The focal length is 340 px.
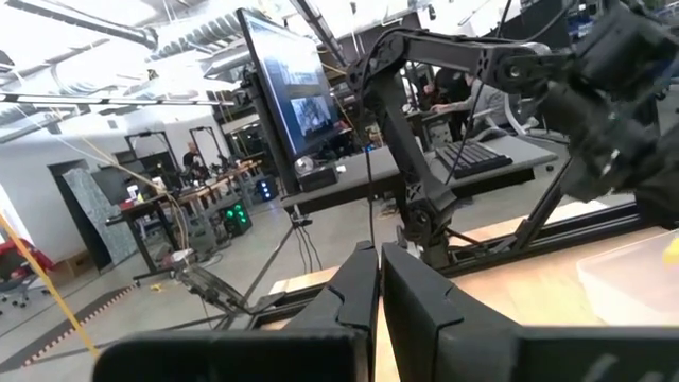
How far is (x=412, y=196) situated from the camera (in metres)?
0.604

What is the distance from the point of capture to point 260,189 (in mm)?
5700

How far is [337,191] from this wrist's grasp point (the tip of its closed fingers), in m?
0.912

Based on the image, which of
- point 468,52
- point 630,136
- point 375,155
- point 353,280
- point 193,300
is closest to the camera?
point 353,280

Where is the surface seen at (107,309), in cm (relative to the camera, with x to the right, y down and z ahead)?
(-254.5, 124.7, 368.7)

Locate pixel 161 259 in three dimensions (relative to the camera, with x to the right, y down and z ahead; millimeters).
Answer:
(-2252, 812, 4261)

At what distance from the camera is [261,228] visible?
16.256 ft

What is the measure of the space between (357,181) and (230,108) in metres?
5.068

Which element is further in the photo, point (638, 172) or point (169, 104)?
point (169, 104)

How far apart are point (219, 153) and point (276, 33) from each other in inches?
183.16

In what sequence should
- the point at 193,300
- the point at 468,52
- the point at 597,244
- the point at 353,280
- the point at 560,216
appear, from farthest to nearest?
the point at 193,300 > the point at 560,216 > the point at 597,244 > the point at 468,52 > the point at 353,280

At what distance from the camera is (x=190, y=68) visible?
519.9 cm

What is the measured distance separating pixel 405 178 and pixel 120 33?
4.254 meters

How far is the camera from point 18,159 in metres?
4.726

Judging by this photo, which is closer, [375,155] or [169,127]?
[375,155]

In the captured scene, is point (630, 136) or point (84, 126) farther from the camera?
point (84, 126)

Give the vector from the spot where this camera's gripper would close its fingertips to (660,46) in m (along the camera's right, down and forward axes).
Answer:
(0.297, -0.162, 0.219)

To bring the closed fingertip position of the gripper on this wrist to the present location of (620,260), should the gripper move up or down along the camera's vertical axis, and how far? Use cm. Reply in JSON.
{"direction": "down", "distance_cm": 8.0}

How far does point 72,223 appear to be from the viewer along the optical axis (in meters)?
5.047

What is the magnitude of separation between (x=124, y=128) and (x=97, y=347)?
3.414 m

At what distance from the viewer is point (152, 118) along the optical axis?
203.52 inches

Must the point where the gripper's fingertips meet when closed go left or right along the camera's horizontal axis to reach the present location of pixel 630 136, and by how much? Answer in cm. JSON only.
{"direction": "right", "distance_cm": 29.8}

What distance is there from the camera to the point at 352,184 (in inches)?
39.79

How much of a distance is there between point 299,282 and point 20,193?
19.307 ft

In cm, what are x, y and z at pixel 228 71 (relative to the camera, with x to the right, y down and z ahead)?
(-178.9, -193.4, 538.7)

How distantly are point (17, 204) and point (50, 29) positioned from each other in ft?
8.564

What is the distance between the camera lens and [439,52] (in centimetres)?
48.4
